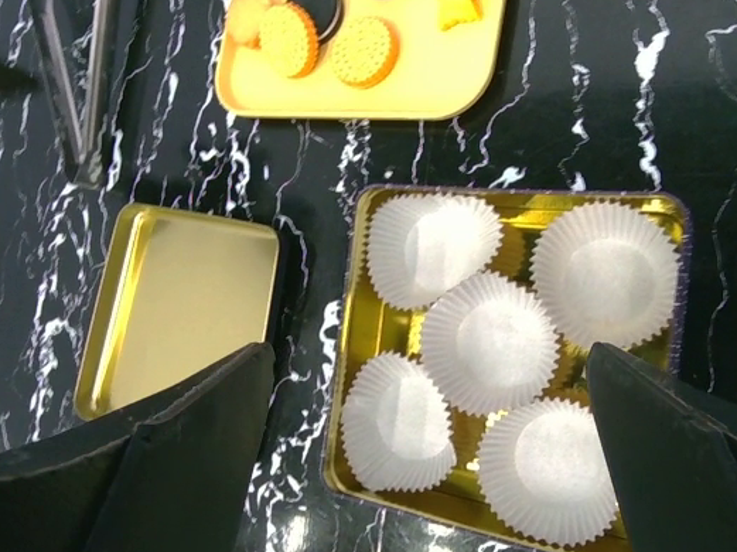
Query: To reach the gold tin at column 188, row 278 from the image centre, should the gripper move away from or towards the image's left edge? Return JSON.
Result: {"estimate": "towards"}
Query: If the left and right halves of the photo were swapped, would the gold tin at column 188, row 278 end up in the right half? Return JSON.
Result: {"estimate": "yes"}
